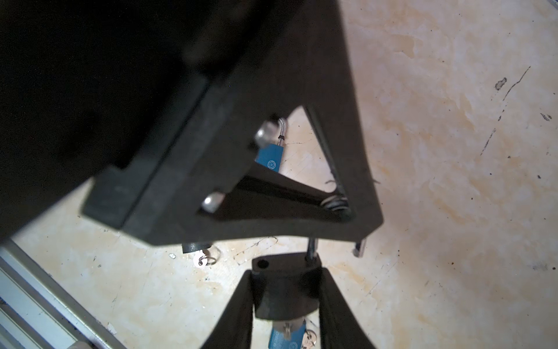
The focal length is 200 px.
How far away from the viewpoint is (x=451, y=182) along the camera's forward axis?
259 millimetres

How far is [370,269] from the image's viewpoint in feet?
0.808

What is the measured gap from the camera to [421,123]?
26.4cm

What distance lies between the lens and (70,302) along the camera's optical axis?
0.230m

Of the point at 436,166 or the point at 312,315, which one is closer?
the point at 312,315

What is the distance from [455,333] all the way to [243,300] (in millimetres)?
325

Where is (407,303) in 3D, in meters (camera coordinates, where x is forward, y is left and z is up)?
(0.245, -0.157, -0.156)

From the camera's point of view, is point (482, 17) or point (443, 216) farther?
point (482, 17)

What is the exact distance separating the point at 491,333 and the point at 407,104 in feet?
0.962

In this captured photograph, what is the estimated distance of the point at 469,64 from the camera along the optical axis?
0.897 ft

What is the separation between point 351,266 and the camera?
0.245 metres

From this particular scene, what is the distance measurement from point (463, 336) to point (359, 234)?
309 mm

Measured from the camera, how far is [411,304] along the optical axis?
0.245 meters

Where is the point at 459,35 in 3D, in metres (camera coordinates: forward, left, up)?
(0.276, -0.251, 0.179)

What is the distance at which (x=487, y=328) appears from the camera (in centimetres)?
24.7

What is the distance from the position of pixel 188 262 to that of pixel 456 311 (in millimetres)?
341

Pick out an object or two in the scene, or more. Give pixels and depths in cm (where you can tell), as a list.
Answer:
- table [423, 181]: 25.8 cm
- blue padlock [280, 339]
- small black padlock [284, 293]: 8.3 cm

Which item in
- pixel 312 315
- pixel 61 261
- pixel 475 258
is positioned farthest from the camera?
pixel 475 258
